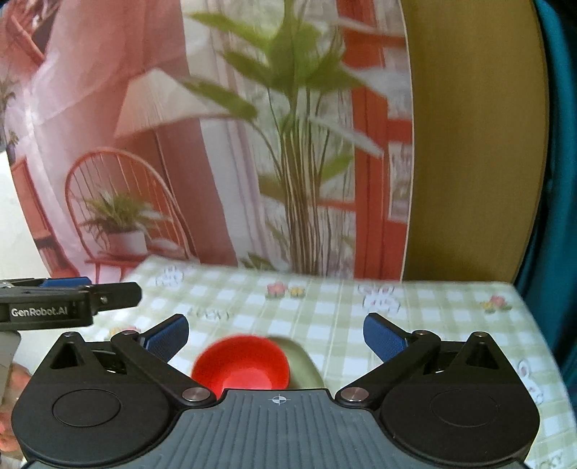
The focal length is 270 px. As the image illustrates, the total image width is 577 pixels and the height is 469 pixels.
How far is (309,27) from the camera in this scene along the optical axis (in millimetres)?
334

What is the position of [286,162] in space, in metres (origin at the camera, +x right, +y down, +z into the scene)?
(0.020, -0.168, 0.490)

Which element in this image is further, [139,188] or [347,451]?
[139,188]

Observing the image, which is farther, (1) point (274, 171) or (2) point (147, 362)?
(1) point (274, 171)

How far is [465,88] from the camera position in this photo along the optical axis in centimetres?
33.4

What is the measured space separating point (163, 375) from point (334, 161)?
1.541 feet

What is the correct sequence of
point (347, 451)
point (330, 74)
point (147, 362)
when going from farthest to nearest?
point (330, 74) > point (147, 362) > point (347, 451)

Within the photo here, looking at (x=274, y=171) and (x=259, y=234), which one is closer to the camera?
(x=274, y=171)

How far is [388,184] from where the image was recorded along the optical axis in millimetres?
461

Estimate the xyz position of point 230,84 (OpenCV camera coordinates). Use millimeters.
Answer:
(-83, -306, 419)

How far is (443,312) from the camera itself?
423mm

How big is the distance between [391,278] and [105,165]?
737 millimetres

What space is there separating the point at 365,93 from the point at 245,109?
0.715ft

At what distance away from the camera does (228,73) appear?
0.406 metres

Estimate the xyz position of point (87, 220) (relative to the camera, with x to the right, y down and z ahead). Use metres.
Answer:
(-0.575, -0.096, 0.673)

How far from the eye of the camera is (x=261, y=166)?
1.672 feet

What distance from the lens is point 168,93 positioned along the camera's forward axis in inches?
17.23

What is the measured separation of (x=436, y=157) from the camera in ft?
1.369

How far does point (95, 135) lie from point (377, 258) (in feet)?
2.371

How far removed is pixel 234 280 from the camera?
591mm

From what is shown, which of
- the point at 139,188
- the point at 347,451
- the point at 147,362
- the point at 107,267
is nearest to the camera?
the point at 347,451

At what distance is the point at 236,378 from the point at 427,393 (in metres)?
0.325

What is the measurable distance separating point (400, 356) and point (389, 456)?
40 mm
